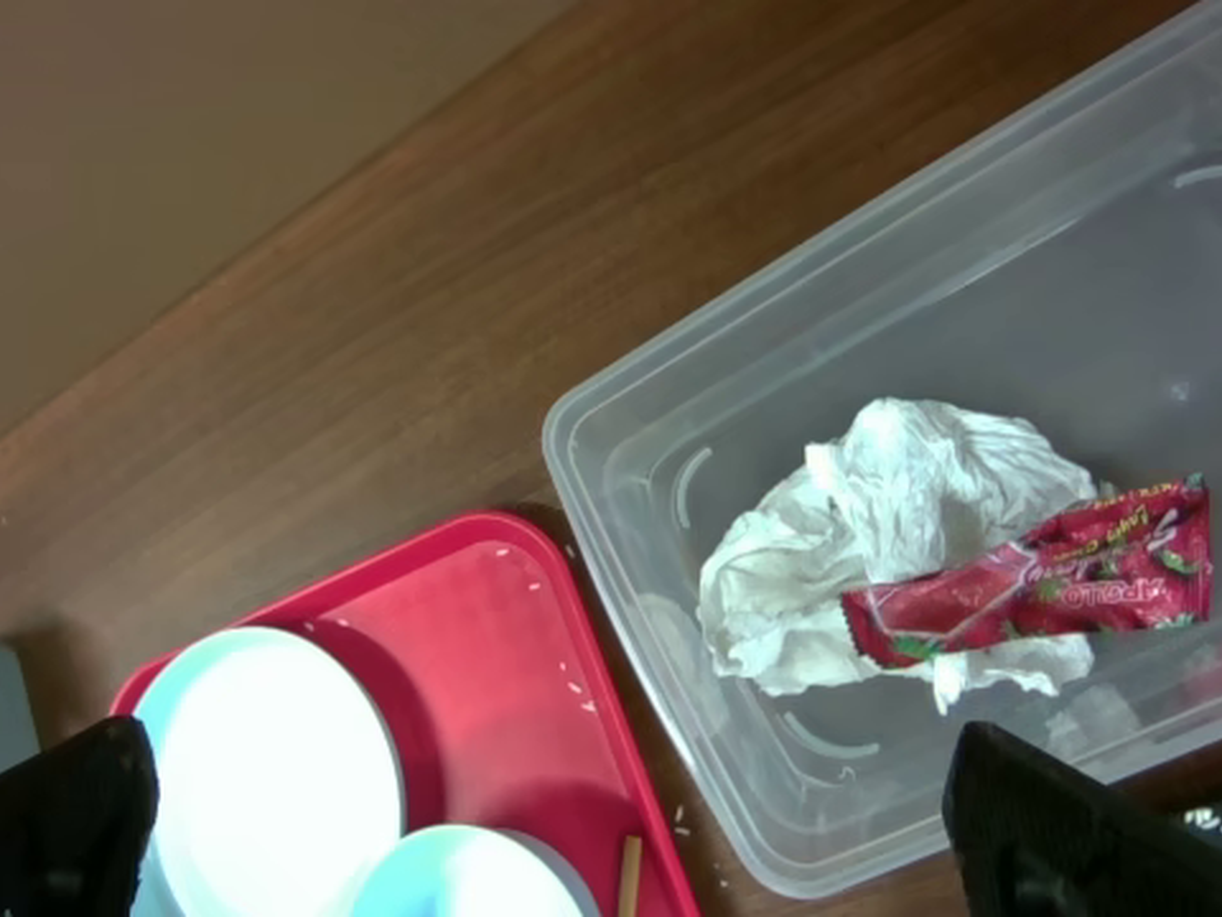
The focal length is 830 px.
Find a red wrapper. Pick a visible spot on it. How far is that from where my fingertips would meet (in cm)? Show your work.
Where the fingertips would meet: at (548, 759), depth ≈ 9.5 cm
Red wrapper: at (1042, 587), depth ≈ 29.2 cm
Ahead = object depth − fingertip depth = 29.2 − 9.5 = 19.7 cm
Right of the fingertips ≈ 17.5 cm
Down from the fingertips ≈ 1.2 cm
Straight-line distance = √(ahead² + right² + down²) = √(19.7² + 17.5² + 1.2²) = 26.4 cm
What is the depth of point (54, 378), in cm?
54.7
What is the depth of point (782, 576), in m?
0.340
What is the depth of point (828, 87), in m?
0.403
